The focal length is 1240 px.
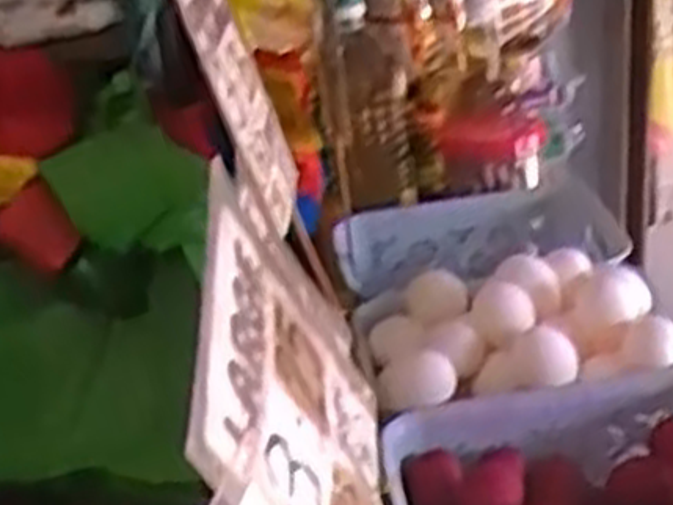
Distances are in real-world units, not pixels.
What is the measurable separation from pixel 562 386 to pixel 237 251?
46.8 centimetres

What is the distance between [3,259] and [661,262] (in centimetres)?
107.7

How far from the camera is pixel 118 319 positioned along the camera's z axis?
3.874ft

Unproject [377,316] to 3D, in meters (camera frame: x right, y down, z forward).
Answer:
(0.034, 0.054, 1.050)

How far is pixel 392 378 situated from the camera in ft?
3.078

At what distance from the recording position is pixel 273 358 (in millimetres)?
498

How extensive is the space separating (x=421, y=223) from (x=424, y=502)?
435mm

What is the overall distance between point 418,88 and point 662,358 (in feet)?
2.000

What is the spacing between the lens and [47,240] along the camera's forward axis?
1110 millimetres

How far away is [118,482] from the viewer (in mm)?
1124

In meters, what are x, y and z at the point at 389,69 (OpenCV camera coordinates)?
(0.056, -0.190, 1.318)

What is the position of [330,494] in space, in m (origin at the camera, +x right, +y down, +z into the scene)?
(-0.003, 0.102, 0.520)

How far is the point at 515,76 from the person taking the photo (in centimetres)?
144.2

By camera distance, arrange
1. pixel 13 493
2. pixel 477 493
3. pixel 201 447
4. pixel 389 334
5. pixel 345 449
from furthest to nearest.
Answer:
pixel 13 493 > pixel 389 334 > pixel 477 493 > pixel 345 449 > pixel 201 447

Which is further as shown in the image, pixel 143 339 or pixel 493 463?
pixel 143 339

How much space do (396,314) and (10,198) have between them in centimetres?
37.0

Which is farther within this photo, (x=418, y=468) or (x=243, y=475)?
(x=418, y=468)

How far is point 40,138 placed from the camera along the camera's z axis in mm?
1155

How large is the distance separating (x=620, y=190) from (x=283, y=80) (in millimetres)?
721

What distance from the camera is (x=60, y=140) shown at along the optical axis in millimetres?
1171

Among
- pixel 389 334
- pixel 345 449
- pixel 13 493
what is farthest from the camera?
pixel 13 493

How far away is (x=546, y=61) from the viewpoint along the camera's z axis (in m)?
1.454

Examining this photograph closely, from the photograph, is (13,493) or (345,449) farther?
(13,493)
